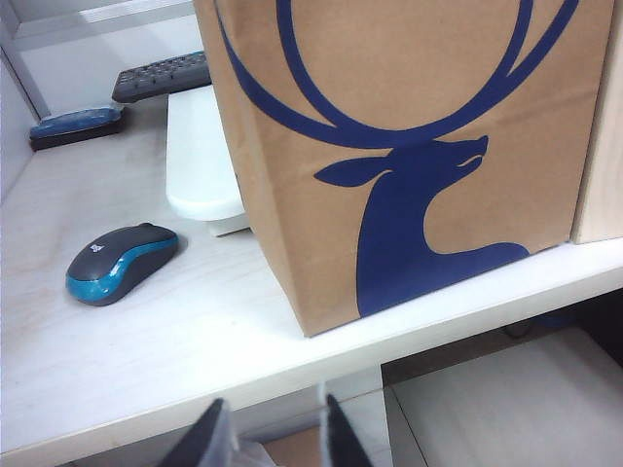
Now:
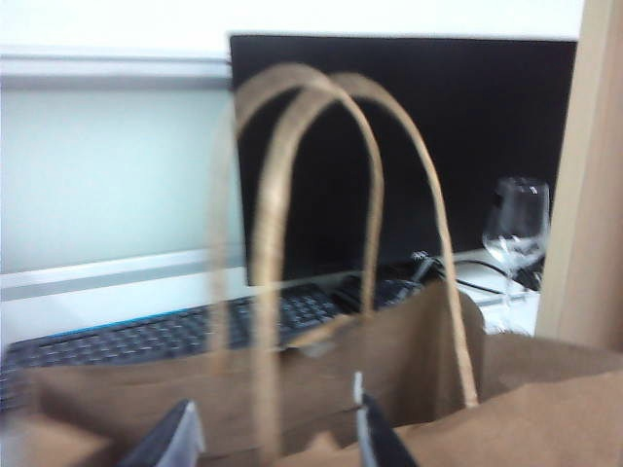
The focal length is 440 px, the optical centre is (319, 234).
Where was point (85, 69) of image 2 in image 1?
out of view
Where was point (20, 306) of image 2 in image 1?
[122, 36]
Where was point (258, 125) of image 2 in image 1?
out of view
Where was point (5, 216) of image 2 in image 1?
out of view
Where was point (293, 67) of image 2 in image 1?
out of view
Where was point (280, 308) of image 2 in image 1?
hidden
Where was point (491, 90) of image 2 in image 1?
out of view
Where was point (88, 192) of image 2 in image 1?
out of view
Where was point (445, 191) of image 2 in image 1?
out of view
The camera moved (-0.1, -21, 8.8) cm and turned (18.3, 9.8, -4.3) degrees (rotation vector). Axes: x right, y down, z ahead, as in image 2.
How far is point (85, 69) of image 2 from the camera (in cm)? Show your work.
In image 1: out of view, so can't triangulate
Depth ≈ 59.1 cm
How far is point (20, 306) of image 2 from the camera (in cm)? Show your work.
In image 1: (122, 36)
Lens distortion: small
With the camera's turn undone = (122, 36) rotated by (-18.3, -9.8, 4.3) degrees = (58, 162)
Shift in y = 162 − 306 = -144 px
Pixels from centre = 162 − 234 = -72 px
Depth = (focal length × move down − pixels from centre × move ahead) ÷ shift = (440 × (-21) − (-72) × 8.8) ÷ (-144) = (-9240 − (-633.6)) ÷ (-144) = -8606.4 ÷ (-144) = 59.8 cm
